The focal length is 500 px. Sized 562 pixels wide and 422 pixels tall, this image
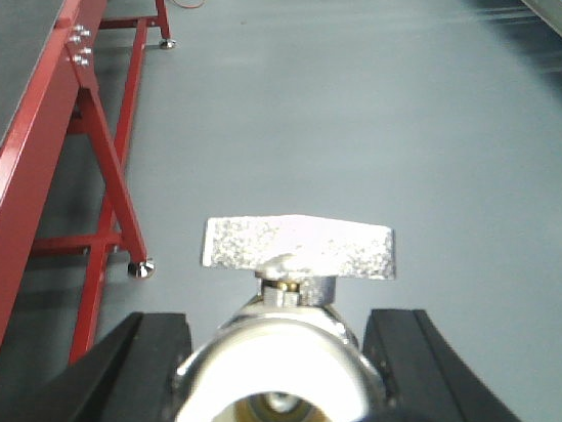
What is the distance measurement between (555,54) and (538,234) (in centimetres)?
112.6

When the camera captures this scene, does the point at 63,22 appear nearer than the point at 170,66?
Yes

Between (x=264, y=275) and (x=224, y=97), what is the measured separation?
1927 millimetres

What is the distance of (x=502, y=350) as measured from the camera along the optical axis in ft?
4.311

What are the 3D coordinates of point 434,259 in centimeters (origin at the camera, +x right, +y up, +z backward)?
(45.2, -14.3, -150.8)

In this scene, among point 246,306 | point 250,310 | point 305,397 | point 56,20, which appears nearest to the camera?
point 305,397

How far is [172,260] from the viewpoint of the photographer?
1.491 metres

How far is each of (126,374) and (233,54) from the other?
2.295m

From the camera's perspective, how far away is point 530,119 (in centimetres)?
196.8

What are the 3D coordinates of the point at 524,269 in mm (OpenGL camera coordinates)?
(701, -169, -1488)

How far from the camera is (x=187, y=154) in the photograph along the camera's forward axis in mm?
1810

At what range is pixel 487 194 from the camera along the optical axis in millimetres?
1696

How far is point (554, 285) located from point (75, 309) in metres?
1.338

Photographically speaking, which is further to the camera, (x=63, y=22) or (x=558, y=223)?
(x=558, y=223)

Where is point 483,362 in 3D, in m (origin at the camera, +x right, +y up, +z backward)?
(0.505, -0.377, -1.290)

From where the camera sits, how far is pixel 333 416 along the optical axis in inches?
3.94

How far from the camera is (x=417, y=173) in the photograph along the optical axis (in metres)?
1.758

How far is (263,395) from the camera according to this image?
11.7cm

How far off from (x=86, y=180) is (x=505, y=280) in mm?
1363

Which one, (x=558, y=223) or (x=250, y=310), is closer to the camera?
(x=250, y=310)

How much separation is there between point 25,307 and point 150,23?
4.595 ft

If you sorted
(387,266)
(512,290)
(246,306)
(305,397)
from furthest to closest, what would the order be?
1. (512,290)
2. (387,266)
3. (246,306)
4. (305,397)

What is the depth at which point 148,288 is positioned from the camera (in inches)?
56.10
